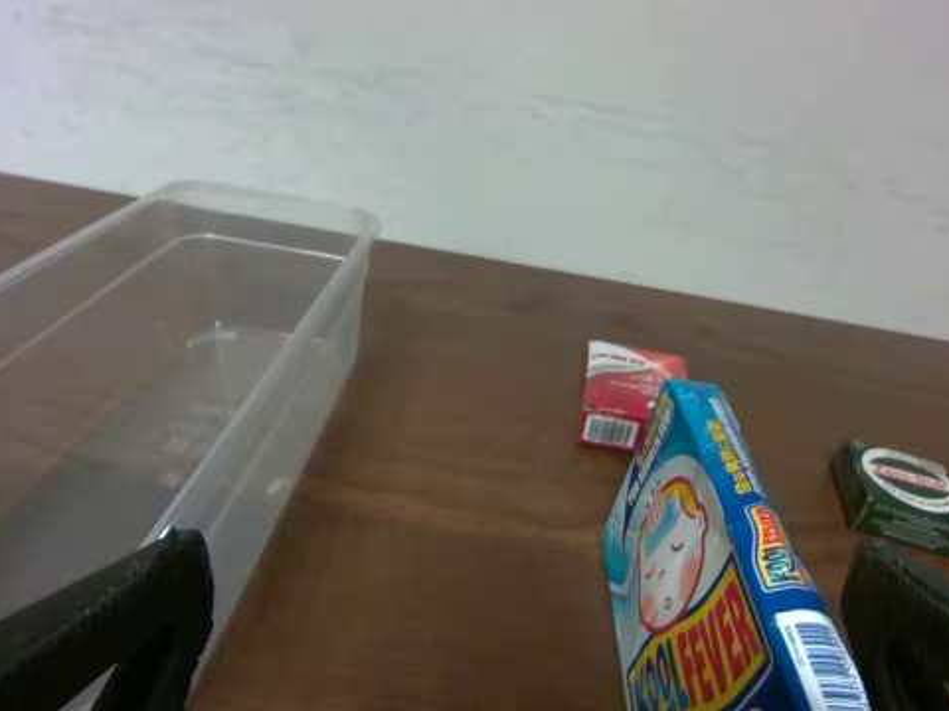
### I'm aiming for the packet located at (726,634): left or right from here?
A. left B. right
B.

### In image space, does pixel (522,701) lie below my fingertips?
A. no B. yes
B.

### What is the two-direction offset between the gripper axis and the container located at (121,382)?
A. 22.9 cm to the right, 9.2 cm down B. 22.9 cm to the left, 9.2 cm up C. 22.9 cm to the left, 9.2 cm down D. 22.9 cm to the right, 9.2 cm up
C.

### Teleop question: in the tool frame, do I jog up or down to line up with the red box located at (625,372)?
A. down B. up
A.

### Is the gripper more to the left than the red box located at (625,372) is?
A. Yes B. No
A.

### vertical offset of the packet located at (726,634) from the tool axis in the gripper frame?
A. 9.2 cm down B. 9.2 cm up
A.

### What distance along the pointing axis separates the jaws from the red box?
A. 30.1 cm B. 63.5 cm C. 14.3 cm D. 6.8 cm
A.

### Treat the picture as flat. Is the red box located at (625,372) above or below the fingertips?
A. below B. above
B.

